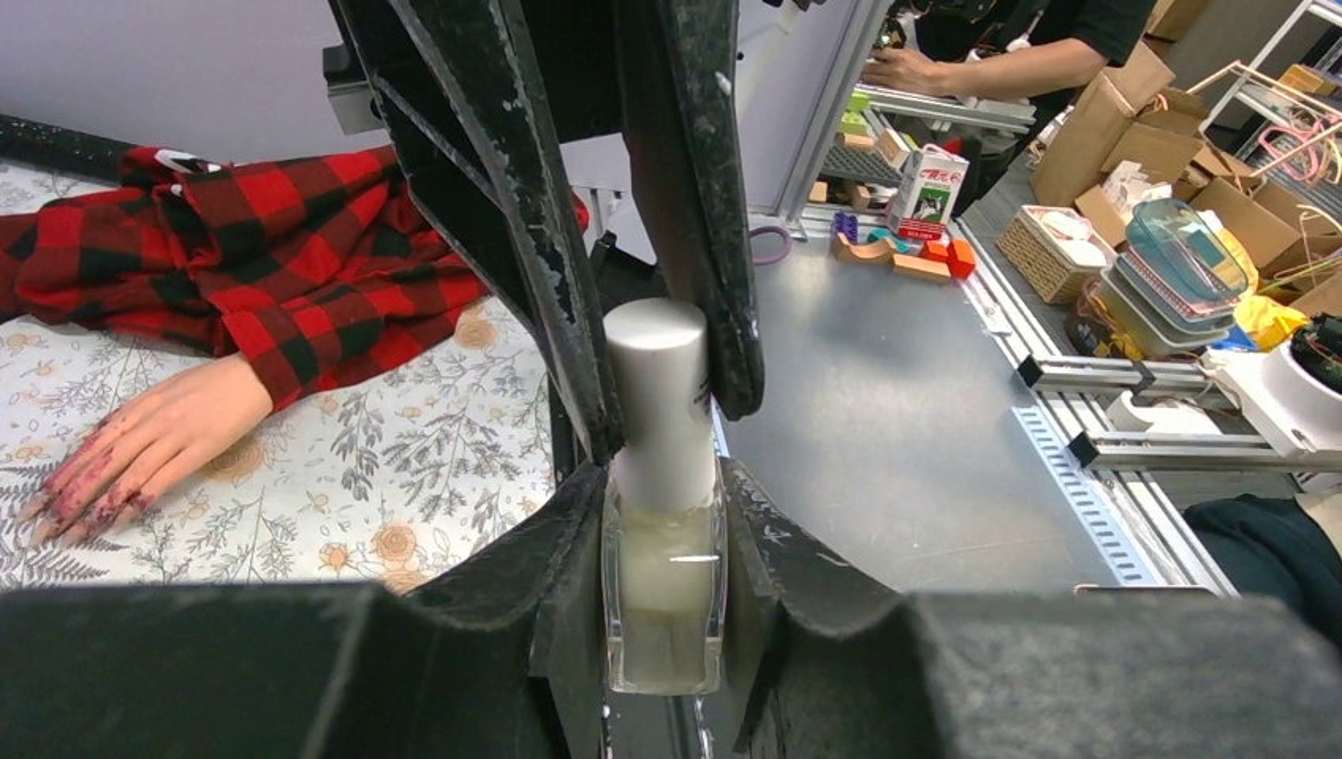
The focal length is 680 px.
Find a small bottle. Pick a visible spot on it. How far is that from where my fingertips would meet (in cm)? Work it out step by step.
Where the fingertips would meet: at (664, 472), depth: about 14.9 cm
Small bottle: at (663, 528), depth: about 10.8 cm
Ahead = object depth - fingertip depth = 10.8 - 14.9 = -4.1 cm
Right of the fingertips: about 0.1 cm
Down from the fingertips: about 0.4 cm
Total distance = sqrt(ahead^2 + right^2 + down^2) = sqrt((-4.1)^2 + 0.1^2 + 0.4^2) = 4.1 cm
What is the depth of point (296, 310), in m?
0.524
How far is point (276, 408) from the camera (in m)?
0.509
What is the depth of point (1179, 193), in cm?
296.1
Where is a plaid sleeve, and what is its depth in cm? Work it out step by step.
Location: (323, 340)
Opposite edges: (347, 282), (378, 373)
Span in pixels = sqrt((378 - 347)^2 + (373 - 282)^2) = 96 px
True span: about 7.9 cm
Distance = focal length * true span / span in pixels = 680 * 7.9 / 96 = 56.0 cm
